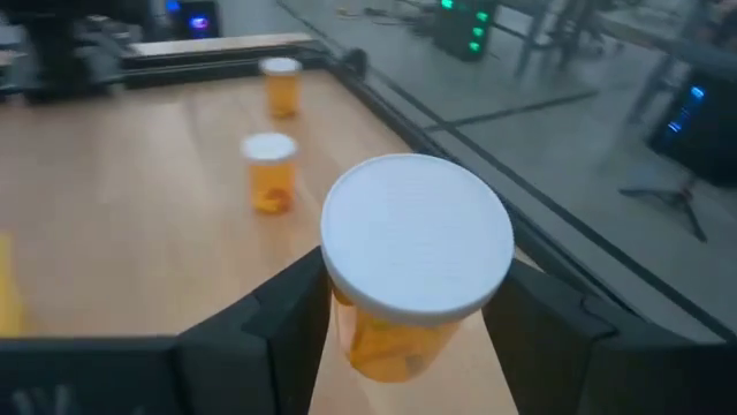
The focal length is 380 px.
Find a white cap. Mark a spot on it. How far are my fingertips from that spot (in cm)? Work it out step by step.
Where the fingertips would meet: at (403, 269), depth ≈ 10.9 cm
White cap: at (417, 235), depth ≈ 8.3 cm
Forward = object depth - fingertip depth = 8.3 - 10.9 = -2.6 cm
Right of the fingertips ≈ 0.1 cm
Down from the fingertips ≈ -1.2 cm
Distance = sqrt(forward^2 + right^2 + down^2) = sqrt((-2.6)^2 + 0.1^2 + (-1.2)^2) = 2.9 cm
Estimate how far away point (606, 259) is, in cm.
166.1
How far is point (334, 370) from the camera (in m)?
0.243
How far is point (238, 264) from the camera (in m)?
0.302
